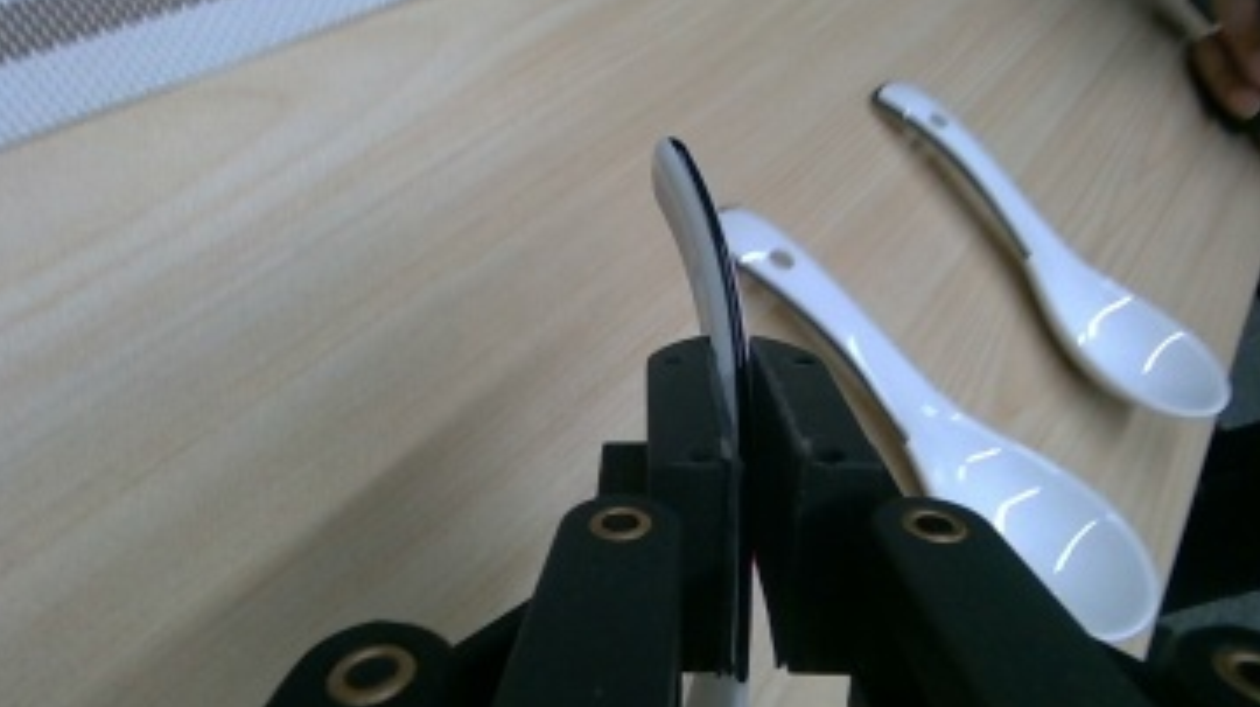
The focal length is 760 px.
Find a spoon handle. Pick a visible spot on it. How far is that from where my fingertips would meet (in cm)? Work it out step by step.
Where the fingertips would meet: pixel (726, 400), depth ≈ 11.4 cm
Spoon handle: pixel (771, 257), depth ≈ 18.2 cm
Forward = object depth − fingertip depth = 18.2 − 11.4 = 6.8 cm
Right of the fingertips ≈ 1.7 cm
Down from the fingertips ≈ -3.0 cm
Distance = √(forward² + right² + down²) = √(6.8² + 1.7² + (-3.0)²) = 7.6 cm
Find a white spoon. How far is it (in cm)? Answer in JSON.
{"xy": [1062, 526], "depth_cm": 17.7}
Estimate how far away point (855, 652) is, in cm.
7.4
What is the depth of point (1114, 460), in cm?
22.2
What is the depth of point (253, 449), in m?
0.13
